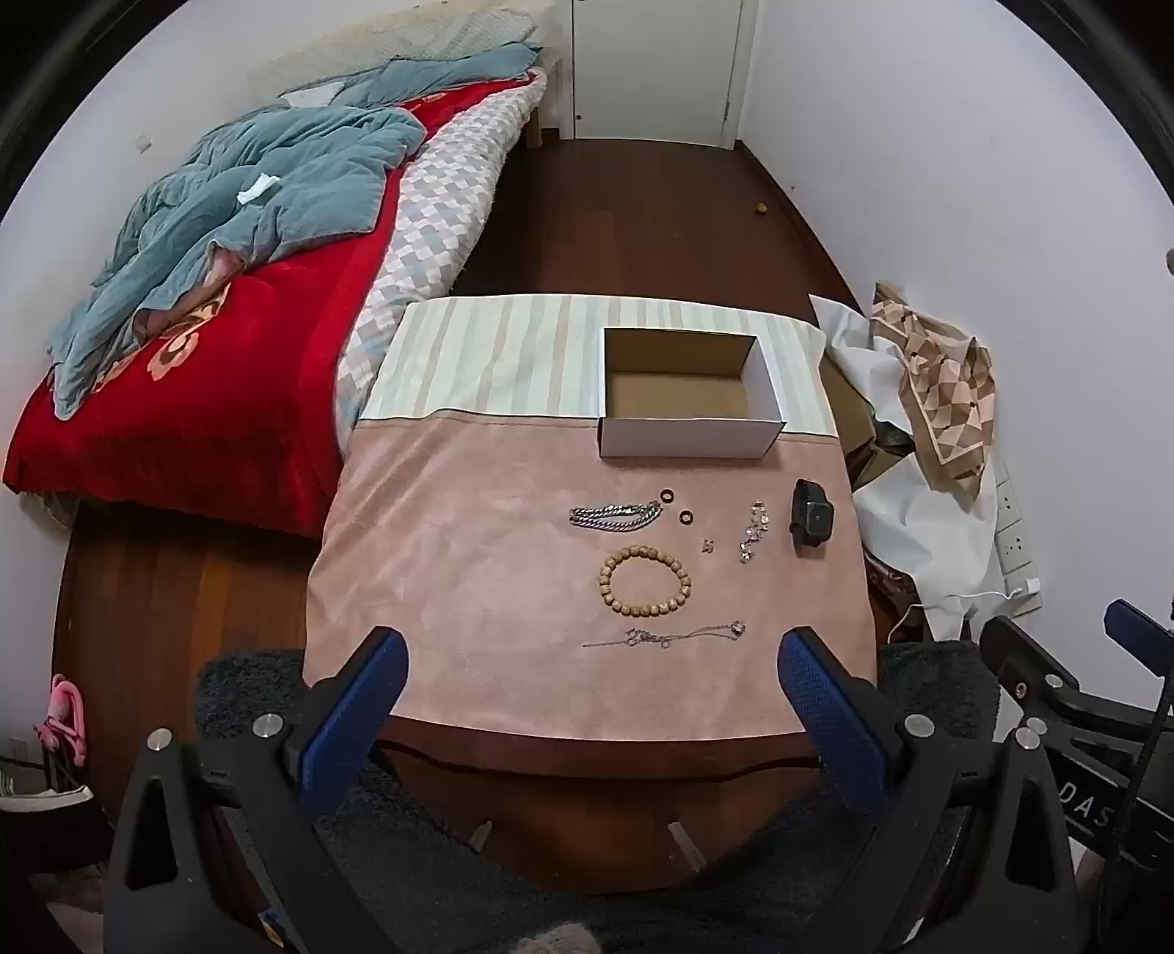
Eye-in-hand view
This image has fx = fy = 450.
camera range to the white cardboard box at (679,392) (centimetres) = 50.4
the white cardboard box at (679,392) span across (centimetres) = 19.8
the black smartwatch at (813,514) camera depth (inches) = 15.4
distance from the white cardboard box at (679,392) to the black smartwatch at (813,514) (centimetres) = 20.9
